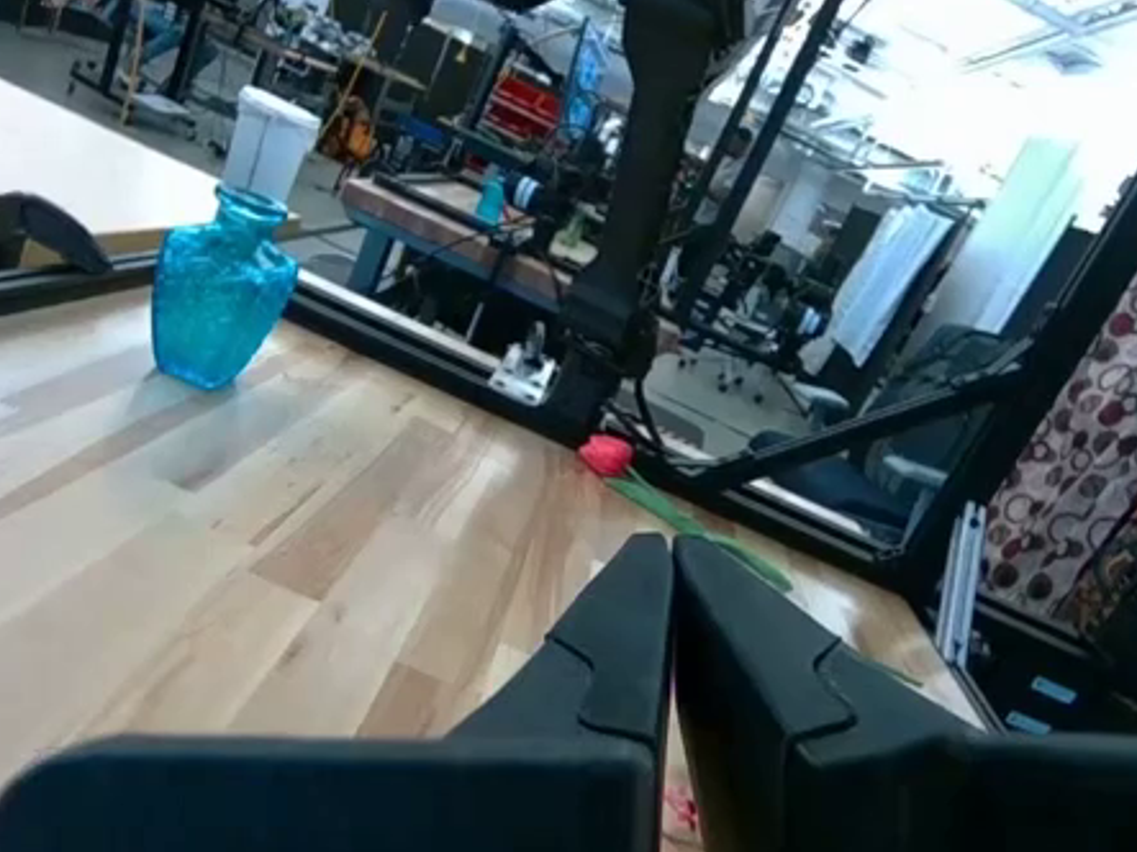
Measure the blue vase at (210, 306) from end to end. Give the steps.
True size ≈ 12.9 cm
Endpoints: (180, 376), (258, 195)
Size in the image = sqrt((258 - 180)^2 + (376 - 195)^2) = 197 px
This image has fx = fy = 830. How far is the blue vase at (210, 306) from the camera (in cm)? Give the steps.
Depth = focal length * true size / size in the image = 830 * 12.9 / 197 = 54.4 cm
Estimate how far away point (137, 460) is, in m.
0.44
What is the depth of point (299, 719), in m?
0.33
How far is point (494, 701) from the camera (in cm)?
6.2
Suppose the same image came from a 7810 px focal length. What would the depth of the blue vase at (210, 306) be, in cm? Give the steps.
Depth = focal length * true size / size in the image = 7810 * 12.9 / 197 = 511.4 cm
